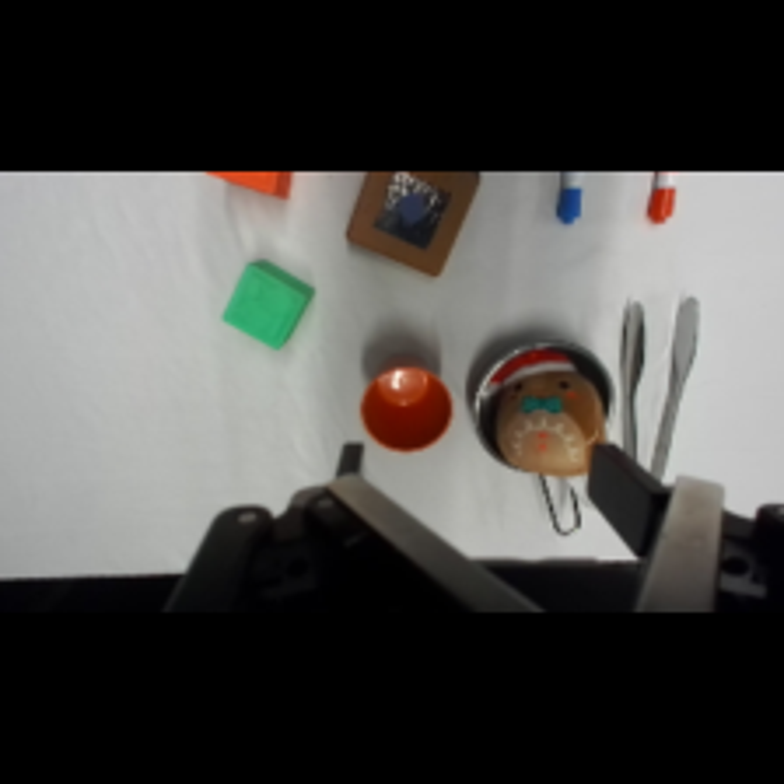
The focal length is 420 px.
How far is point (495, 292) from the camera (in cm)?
42.0
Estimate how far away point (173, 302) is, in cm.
41.9
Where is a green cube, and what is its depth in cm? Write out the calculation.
Position in the image: (267, 302)
Endpoints: (250, 335), (284, 274)
Size in the image = √((284 - 250)² + (335 - 274)²) = 70 px
Actual size ≈ 6.2 cm
Depth = focal length × actual size / size in the image = 420 × 6.2 / 70 = 37.2 cm
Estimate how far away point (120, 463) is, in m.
0.48
